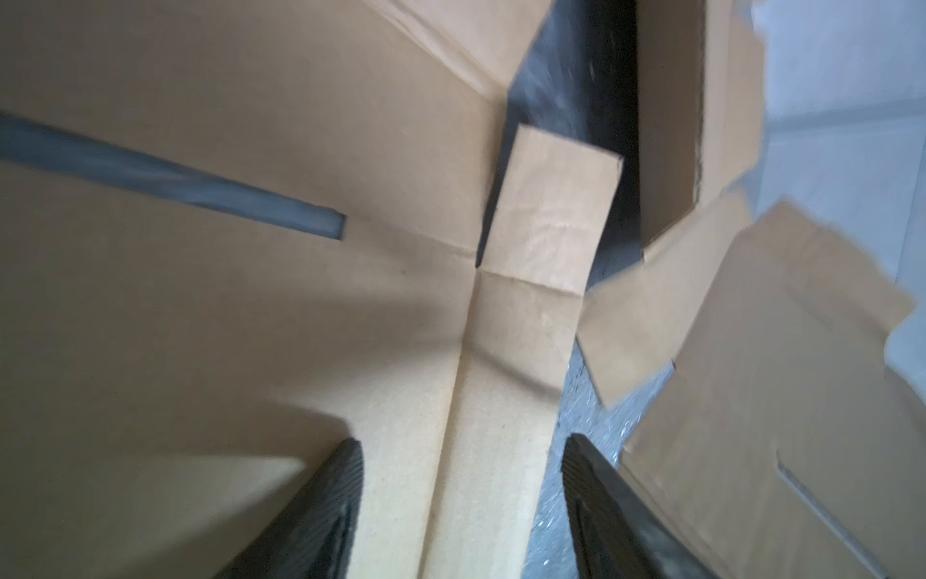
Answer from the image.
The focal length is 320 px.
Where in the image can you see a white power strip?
There isn't a white power strip in this view.
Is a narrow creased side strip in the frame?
Yep
